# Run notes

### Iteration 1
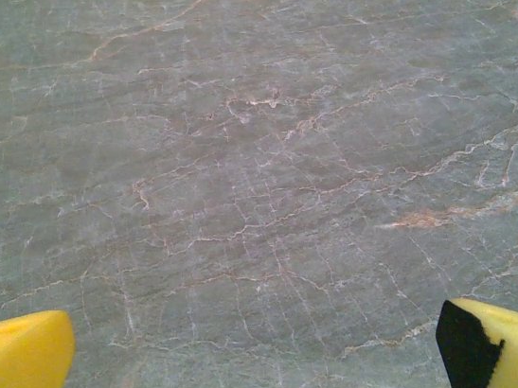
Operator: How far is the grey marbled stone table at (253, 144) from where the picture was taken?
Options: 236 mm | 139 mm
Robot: 236 mm
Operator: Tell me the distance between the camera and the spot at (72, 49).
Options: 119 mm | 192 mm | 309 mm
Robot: 309 mm

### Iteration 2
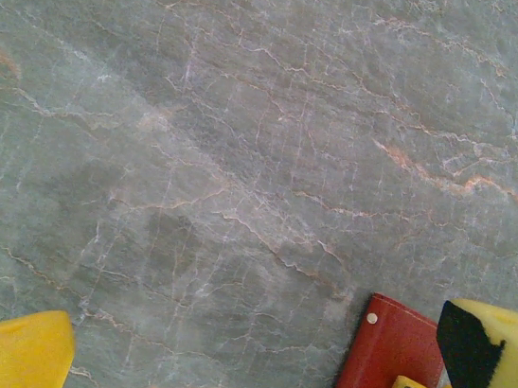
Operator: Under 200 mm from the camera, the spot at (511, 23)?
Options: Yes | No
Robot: No
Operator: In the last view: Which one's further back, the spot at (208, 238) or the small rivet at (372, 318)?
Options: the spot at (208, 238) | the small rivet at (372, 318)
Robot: the small rivet at (372, 318)
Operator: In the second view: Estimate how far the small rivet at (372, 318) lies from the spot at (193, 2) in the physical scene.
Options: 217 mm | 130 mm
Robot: 217 mm

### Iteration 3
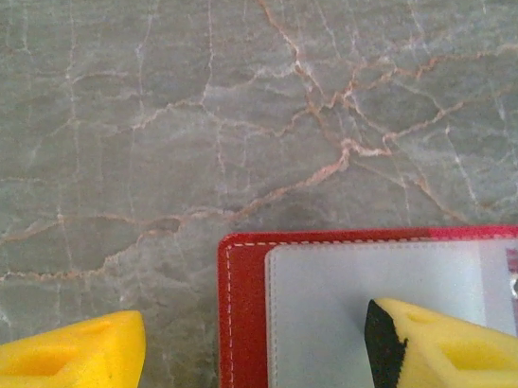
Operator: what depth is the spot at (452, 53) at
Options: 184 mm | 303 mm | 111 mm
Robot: 111 mm
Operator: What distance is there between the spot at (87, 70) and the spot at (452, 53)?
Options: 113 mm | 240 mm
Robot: 113 mm
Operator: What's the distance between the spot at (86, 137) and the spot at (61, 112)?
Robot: 12 mm
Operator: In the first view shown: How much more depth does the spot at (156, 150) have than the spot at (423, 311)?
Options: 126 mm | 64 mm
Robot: 64 mm
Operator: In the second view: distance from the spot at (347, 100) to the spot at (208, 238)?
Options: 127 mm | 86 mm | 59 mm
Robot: 127 mm
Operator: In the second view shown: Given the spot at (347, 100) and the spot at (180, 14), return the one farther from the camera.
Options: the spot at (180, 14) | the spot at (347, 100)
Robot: the spot at (347, 100)
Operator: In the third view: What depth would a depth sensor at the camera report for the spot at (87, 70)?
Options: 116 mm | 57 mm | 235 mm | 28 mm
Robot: 116 mm
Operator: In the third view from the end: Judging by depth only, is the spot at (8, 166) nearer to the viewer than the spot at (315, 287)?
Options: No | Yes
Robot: No
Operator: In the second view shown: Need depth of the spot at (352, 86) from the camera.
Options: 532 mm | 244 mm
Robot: 244 mm
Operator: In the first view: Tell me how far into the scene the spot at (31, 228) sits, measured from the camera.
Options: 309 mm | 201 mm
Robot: 201 mm
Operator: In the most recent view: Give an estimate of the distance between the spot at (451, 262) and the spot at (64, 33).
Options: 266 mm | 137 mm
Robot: 137 mm
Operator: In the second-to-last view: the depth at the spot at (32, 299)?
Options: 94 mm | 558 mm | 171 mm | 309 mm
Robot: 171 mm
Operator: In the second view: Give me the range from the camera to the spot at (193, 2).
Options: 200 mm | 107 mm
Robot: 200 mm
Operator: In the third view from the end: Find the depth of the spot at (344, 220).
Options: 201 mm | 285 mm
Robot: 201 mm
